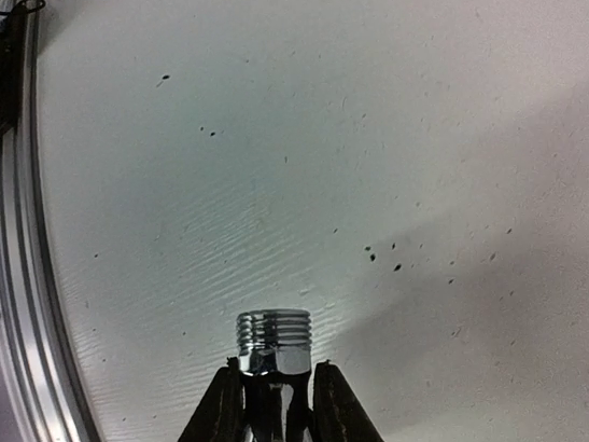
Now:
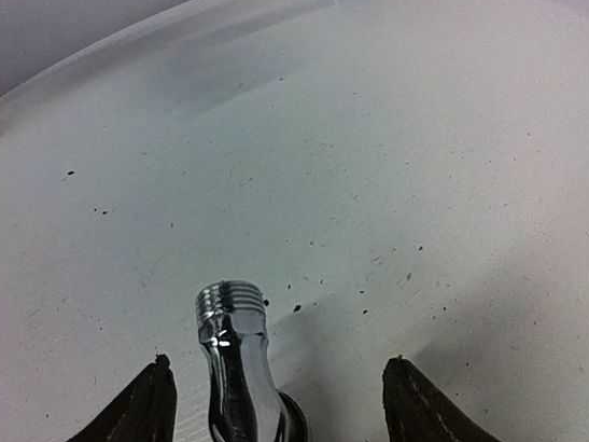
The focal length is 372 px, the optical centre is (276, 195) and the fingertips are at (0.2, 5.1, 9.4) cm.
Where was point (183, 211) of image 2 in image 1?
[297, 144]
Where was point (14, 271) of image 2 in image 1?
[127, 191]
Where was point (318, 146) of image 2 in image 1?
[434, 84]
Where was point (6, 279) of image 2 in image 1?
[121, 200]
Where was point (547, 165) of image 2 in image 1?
out of view
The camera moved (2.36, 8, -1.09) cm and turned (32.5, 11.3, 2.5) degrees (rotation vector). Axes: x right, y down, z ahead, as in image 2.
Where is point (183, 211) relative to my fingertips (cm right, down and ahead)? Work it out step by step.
In image 1: (297, 144)
Lens distortion: small
Without the rotation = (297, 144) rotated by (-32.5, -11.3, -2.5) degrees = (222, 368)
Parallax in y = 368 - 211 = 157 px
Pixels from centre = 368 - 195 = 173 px
Depth = (focal length * move down - pixels from centre * move ahead) / parallax = (372 * 8 - 173 * (-1.09)) / 157 = (2976 - (-188.57)) / 157 = 3164.57 / 157 = 20.2 cm
Right of the camera ~ -5.2 cm
Down from the camera ~ 0.9 cm
Offset = (right, down, depth) - fingertips = (-5.2, 0.9, 20.2) - (0.2, 5.1, 9.4) = (-5.4, -4.2, 10.8) cm
Is that point where the fingertips would close? no
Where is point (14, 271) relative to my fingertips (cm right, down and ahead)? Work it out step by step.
In image 1: (127, 191)
Lens distortion: too large to triangulate
Estimated depth ~ 19.4 cm
Right of the camera ~ -16.8 cm
Down from the camera ~ 4.8 cm
Offset = (right, down, depth) - fingertips = (-16.8, 4.8, 19.4) - (0.2, 5.1, 9.4) = (-17.0, -0.3, 10.0) cm
Is that point where the fingertips would close? no
